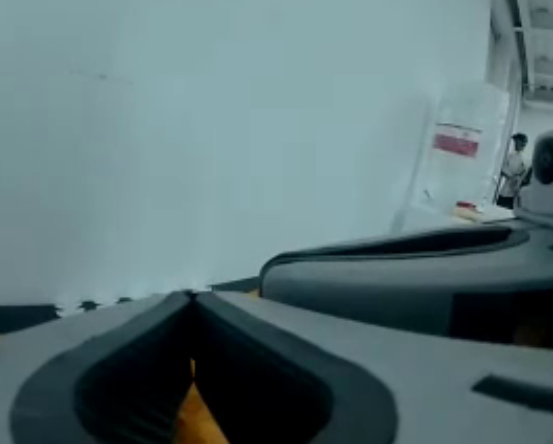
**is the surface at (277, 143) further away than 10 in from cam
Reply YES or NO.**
YES

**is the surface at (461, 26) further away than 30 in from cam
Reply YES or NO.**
YES

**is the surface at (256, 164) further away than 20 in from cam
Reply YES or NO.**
YES

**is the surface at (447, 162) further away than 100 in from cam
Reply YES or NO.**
NO

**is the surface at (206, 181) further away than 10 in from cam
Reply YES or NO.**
YES

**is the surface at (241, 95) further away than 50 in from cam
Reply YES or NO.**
NO

